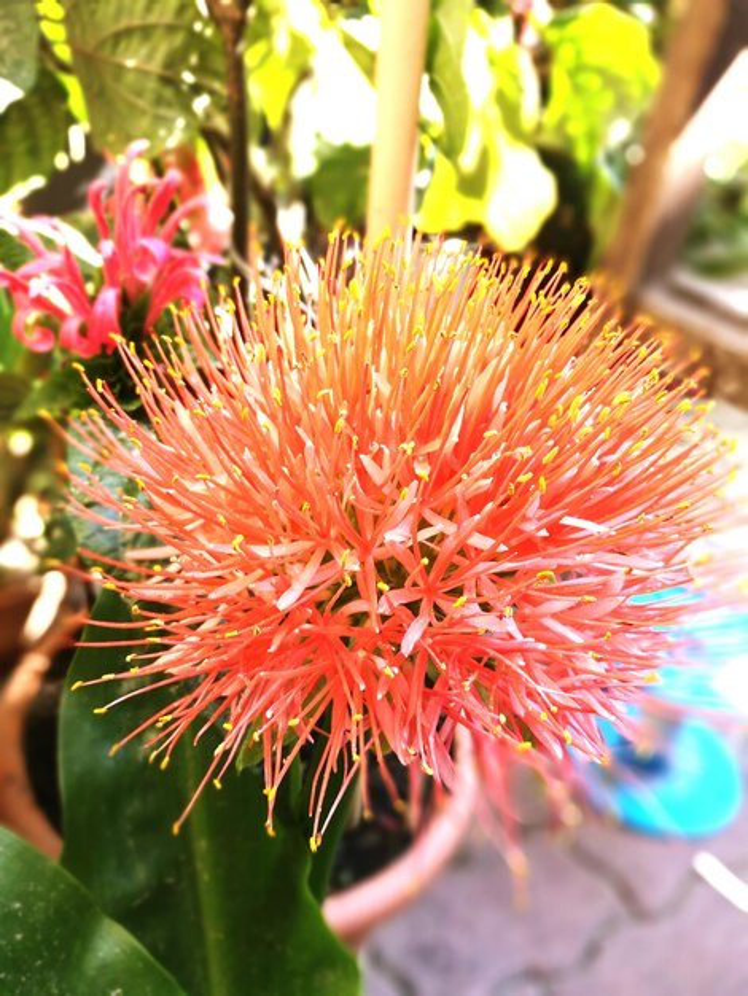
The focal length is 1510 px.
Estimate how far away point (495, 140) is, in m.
0.586
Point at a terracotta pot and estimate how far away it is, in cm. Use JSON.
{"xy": [412, 863], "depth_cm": 60.1}
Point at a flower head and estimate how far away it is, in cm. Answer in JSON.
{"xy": [403, 511], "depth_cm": 39.4}
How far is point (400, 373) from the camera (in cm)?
39.9
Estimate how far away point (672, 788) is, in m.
0.860
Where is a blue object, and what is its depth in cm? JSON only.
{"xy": [670, 783], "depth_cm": 85.8}
